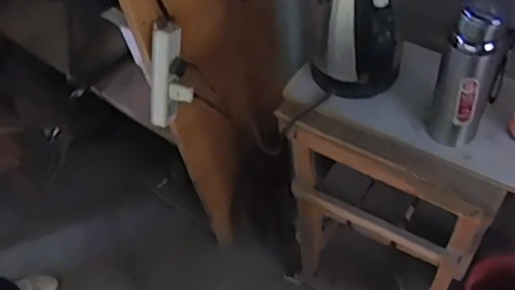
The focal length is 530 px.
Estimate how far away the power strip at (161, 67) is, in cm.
95.3
